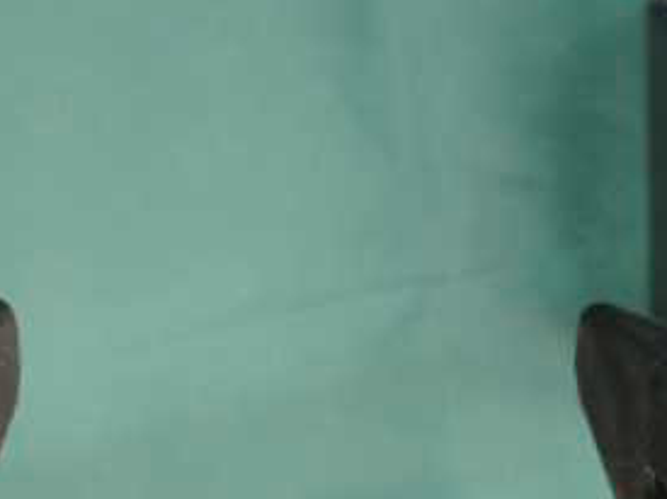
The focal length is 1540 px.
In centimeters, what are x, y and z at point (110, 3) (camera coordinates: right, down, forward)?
(-5.6, -6.2, 38.8)

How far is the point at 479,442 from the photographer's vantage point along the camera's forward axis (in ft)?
1.539

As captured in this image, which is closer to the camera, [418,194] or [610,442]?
[610,442]

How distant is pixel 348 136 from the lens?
0.415m

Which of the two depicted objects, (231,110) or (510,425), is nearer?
(231,110)

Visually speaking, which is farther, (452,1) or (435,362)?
(435,362)

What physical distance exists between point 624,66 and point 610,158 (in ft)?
0.089

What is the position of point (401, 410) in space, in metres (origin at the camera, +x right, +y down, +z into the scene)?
(0.020, 0.048, 0.460)

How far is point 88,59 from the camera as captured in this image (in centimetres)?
39.4

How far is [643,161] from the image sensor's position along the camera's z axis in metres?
0.432

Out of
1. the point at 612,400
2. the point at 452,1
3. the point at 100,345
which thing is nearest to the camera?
the point at 612,400

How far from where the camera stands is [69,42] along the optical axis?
0.391 metres

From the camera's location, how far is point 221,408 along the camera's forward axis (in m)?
0.451

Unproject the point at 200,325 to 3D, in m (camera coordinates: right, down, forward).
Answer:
(-0.038, 0.022, 0.436)

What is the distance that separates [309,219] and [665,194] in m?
0.096

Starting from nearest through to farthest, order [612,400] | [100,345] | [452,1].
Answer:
[612,400] → [452,1] → [100,345]

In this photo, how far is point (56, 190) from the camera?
41.0cm

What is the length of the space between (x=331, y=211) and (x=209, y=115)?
1.76 inches

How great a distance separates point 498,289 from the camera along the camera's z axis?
1.459ft

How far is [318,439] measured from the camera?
1.512 ft

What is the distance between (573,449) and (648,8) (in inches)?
5.58

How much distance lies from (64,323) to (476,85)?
131 millimetres

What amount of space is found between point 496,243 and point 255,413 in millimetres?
86
